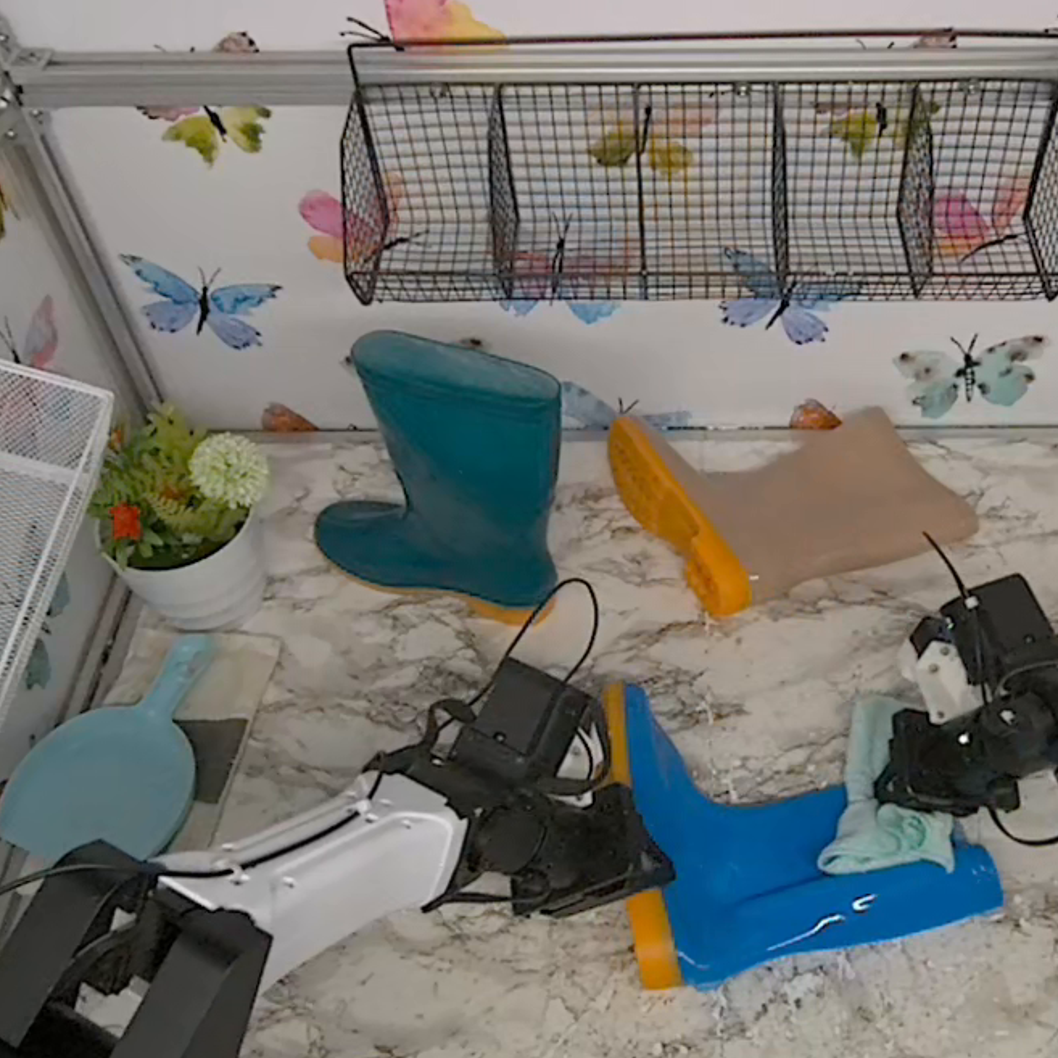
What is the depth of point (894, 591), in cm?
111.3
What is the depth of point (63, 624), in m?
1.098
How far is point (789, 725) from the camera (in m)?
1.028
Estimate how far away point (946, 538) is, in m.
1.143
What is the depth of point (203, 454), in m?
0.987
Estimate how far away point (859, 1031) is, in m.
0.864
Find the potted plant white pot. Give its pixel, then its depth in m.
(216, 585), 1.020 m
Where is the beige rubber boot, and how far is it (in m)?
(860, 487), 1.181 m
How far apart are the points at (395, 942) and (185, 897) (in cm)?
44.5
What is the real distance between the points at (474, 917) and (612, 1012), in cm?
12.7
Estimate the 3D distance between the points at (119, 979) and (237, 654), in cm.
59.1
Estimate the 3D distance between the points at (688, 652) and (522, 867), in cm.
34.8
